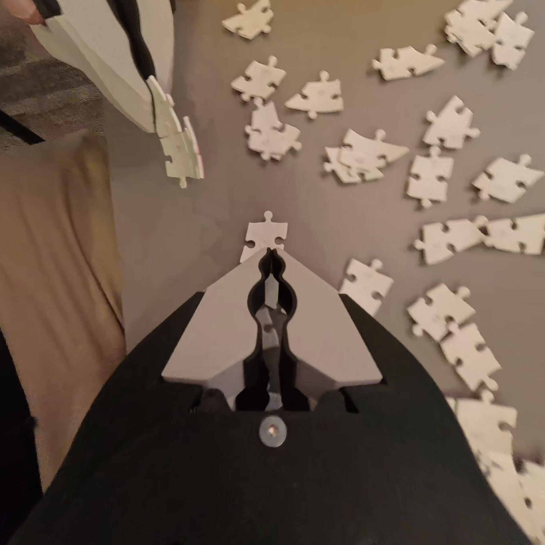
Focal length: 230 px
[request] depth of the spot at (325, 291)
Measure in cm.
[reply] Roughly 9.6 cm
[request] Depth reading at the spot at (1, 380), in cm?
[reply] Roughly 14.9 cm
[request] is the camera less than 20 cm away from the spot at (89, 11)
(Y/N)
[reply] Y
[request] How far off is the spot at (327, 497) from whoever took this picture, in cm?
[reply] Roughly 4.1 cm
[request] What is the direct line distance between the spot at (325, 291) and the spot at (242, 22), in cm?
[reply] Roughly 22.6 cm
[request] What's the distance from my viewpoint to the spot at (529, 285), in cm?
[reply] Roughly 14.4 cm
